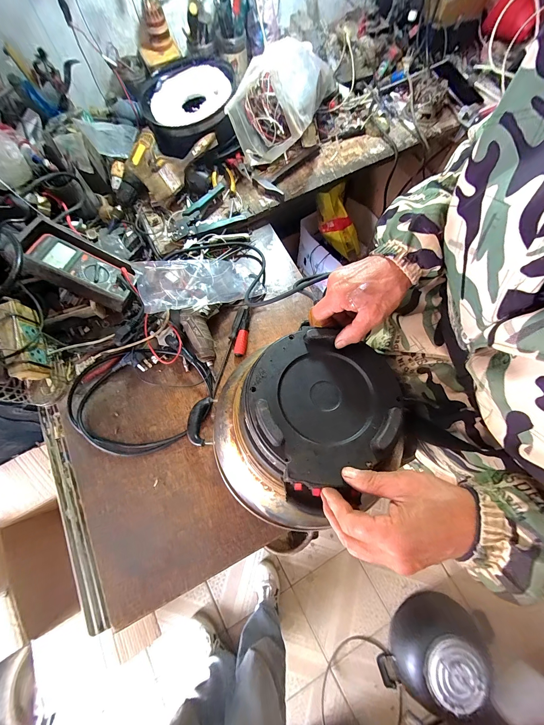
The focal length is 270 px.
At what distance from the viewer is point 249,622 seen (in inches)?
37.53

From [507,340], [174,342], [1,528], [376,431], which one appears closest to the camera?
[507,340]

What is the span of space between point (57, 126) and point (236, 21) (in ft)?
1.963

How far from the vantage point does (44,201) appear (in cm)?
63.6

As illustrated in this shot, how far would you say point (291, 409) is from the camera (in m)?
0.329

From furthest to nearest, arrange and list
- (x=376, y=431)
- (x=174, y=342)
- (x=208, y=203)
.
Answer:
1. (x=208, y=203)
2. (x=174, y=342)
3. (x=376, y=431)

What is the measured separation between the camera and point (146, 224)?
2.249 ft

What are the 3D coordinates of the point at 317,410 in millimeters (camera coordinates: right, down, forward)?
(56, 59, 331)

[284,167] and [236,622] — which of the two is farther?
[236,622]

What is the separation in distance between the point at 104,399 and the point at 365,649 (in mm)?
1328

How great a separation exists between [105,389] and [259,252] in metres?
0.467

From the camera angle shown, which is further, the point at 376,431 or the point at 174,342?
the point at 174,342

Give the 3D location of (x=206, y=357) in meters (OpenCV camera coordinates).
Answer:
(-0.134, -0.010, 0.556)

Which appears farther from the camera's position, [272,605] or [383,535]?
[272,605]

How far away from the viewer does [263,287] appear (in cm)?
62.9

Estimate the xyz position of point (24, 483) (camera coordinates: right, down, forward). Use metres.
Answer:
(-0.832, 0.406, 0.909)

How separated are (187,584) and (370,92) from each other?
131.7 centimetres

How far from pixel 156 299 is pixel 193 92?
645mm

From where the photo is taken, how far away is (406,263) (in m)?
0.302

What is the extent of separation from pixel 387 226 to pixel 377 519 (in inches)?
12.54

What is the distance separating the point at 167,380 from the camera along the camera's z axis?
566 millimetres

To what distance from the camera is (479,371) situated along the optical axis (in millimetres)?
243

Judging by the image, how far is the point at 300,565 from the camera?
1125 millimetres
